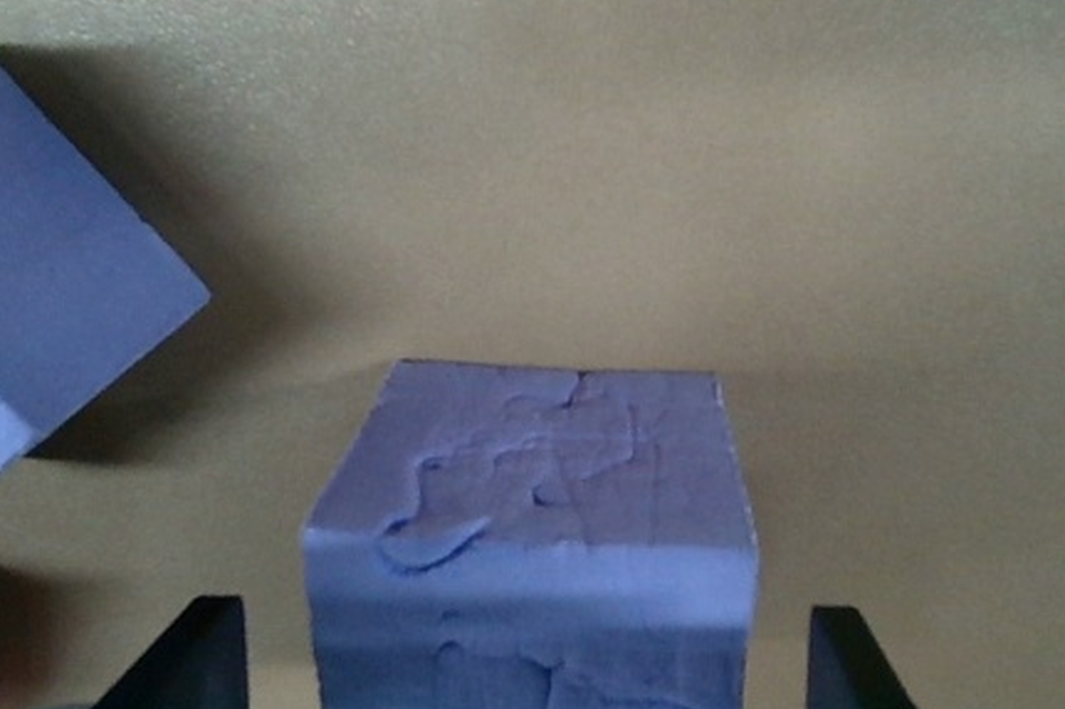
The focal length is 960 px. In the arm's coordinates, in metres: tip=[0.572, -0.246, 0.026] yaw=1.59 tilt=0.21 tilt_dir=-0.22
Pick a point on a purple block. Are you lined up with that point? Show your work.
Purple block: at (527, 616)
Spot straight below the gripper: (528, 654)
Error right in the picture ≈ 0.005 m
Error up in the picture ≈ 0.027 m
Picture right, in the arm's axes = (cos(yaw), sin(yaw)) = (cos(1.59), sin(1.59)) = (-0.019, 1.000)
Picture up, in the arm's axes = (-sin(yaw), cos(yaw)) = (-1.000, -0.019)
Move = error right × picture right + error up × picture up = 0.005 × (-0.019, 1.000) + 0.027 × (-1.000, -0.019) = (-0.027, 0.004) m
New position = tip + move = (0.572, -0.246) + (-0.027, 0.004) = (0.545, -0.242) m
Distance to move = √((-0.027)² + 0.004²) = 0.027 m
Lined up (within 0.02 m)? 0.027 ≥ 0.02, so no
